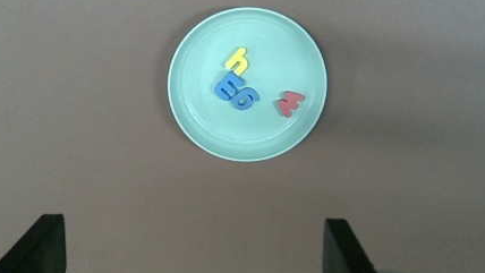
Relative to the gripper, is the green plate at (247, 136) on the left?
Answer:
no
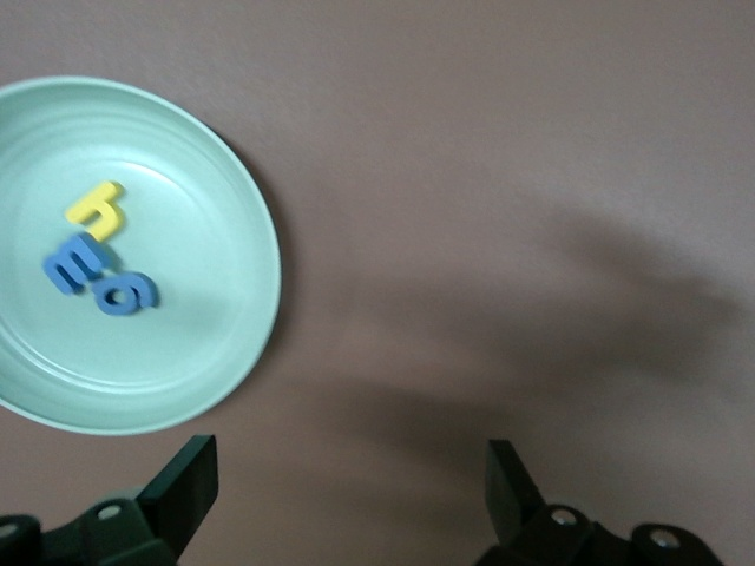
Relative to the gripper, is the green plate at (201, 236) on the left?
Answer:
yes
